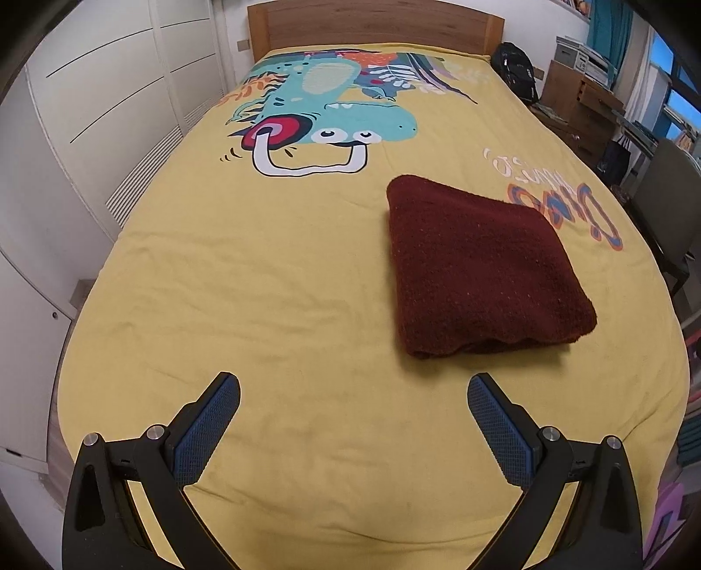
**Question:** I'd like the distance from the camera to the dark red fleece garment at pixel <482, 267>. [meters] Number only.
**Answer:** 0.266

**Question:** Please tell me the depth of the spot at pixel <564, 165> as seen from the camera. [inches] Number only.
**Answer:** 21.9

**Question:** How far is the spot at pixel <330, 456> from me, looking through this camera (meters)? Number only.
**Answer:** 0.242

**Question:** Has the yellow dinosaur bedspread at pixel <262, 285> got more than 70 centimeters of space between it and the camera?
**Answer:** no

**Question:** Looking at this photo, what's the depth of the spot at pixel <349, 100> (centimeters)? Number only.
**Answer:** 69.6

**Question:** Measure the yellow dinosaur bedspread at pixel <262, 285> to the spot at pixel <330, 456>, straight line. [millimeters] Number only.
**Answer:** 225

